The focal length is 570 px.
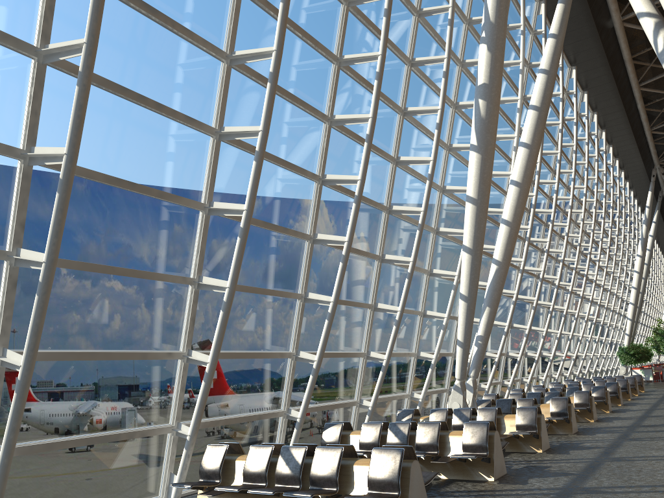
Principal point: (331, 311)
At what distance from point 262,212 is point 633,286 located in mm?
38047

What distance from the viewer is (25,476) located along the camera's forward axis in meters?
6.84

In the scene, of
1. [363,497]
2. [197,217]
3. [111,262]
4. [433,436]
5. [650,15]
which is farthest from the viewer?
[650,15]

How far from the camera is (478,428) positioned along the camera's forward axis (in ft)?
29.5

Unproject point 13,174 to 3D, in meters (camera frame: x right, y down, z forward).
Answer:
(-3.48, -1.50, 6.25)

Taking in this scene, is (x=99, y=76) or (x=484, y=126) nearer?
(x=99, y=76)

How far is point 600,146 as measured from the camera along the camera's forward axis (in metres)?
31.5

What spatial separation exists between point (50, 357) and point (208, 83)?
441 cm

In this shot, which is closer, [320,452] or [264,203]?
[320,452]

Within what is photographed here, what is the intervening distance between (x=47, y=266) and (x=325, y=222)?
6.14 m

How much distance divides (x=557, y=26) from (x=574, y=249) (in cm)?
1578

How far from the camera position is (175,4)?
7.65 meters

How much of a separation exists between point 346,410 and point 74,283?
286 inches

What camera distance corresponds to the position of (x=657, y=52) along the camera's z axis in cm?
1444

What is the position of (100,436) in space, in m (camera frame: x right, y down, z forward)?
(-3.05, 1.65, 7.53)

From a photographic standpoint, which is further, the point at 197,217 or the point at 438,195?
the point at 438,195

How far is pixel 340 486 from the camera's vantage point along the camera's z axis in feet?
22.4

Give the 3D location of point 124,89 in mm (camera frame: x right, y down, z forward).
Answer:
(-2580, -2764, 7120)

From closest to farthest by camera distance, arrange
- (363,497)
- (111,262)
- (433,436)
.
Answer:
(363,497)
(111,262)
(433,436)

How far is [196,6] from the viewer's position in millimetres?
7942

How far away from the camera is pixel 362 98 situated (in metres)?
11.6

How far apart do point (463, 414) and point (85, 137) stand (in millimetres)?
8965

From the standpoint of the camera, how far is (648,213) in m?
39.3
